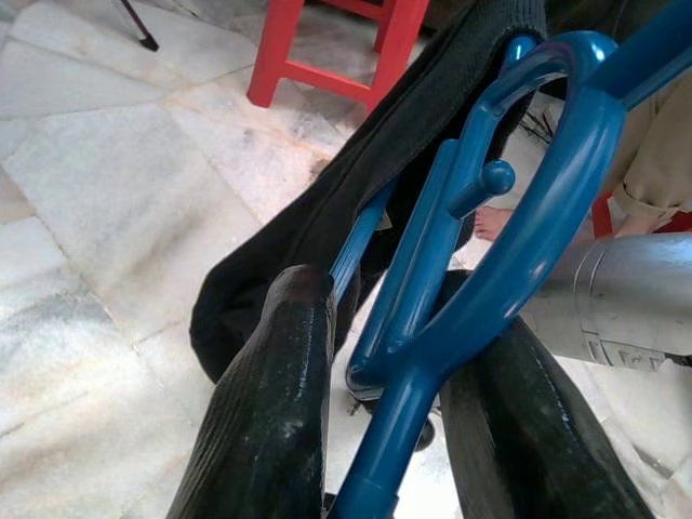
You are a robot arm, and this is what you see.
So how far away from us is pixel (649, 50) in this picture? 2.4 inches.
Say the depth of pixel (408, 430). 2.7 inches.
What's the camera depth reading for pixel (325, 377)? 2.5 inches.
how much further is pixel (82, 417) than pixel (429, 190) from the cam 21.0 inches.
